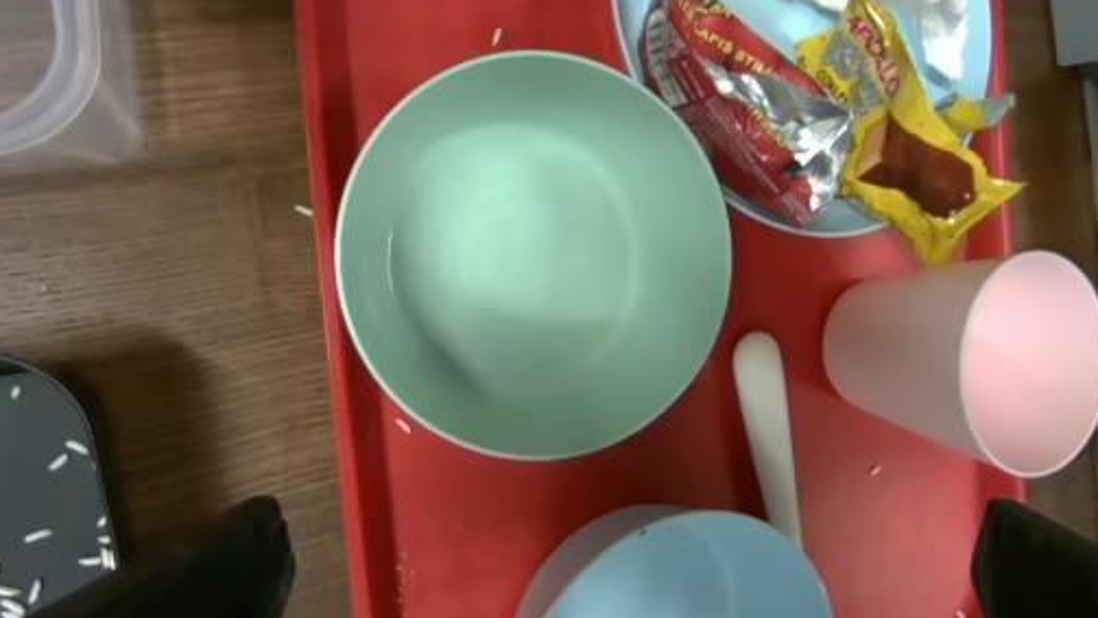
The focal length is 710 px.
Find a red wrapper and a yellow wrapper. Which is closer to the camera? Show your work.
Red wrapper: at (771, 127), depth: about 23.3 cm
Yellow wrapper: at (915, 175), depth: about 26.2 cm
Compare the depths: 23.3 < 26.2
Closer to the camera: red wrapper
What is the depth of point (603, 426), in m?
0.230
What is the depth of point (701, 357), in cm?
23.2
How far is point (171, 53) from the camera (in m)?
0.208
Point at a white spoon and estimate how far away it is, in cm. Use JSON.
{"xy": [760, 383], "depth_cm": 28.3}
